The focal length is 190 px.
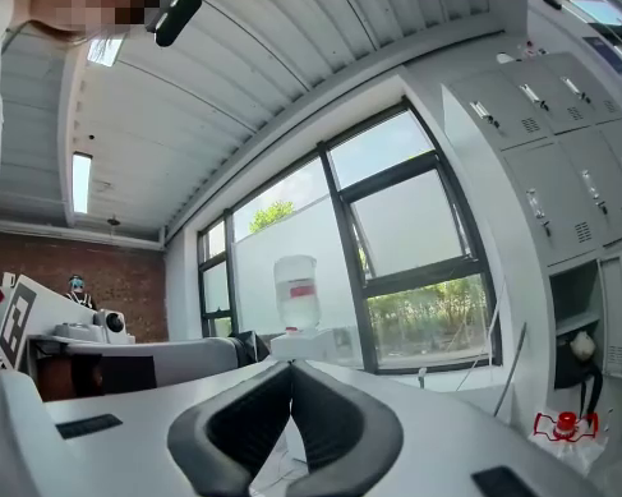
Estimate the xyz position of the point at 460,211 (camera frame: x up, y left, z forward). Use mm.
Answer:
(271, -1045, 1168)

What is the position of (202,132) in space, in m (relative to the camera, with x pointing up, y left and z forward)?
(1.283, 1.148, 1.740)

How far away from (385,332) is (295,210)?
1.479 meters

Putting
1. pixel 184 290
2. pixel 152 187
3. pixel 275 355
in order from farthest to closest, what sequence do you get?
pixel 184 290 → pixel 152 187 → pixel 275 355

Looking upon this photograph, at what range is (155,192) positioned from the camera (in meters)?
2.273

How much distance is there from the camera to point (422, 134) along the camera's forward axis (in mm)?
1455

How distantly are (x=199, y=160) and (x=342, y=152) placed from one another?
1717 millimetres

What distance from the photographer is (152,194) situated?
230.3 cm

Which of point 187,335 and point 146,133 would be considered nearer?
point 146,133

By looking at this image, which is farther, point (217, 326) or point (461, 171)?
point (217, 326)

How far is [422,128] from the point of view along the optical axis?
1.367m

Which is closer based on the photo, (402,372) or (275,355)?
(275,355)

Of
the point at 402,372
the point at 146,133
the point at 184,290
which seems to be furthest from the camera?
the point at 184,290

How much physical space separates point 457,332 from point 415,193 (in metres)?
1.114

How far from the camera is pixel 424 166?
1360mm

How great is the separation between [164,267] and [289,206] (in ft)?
9.983

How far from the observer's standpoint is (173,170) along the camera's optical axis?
2.066 meters

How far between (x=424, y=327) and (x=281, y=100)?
2.407 m

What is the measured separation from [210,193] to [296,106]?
1.613 meters

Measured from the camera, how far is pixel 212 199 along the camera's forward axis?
8.153 ft

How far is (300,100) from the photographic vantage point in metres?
1.659

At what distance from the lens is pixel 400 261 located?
1462mm

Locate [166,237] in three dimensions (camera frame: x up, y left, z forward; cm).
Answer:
(26.9, 284.3, 322.5)
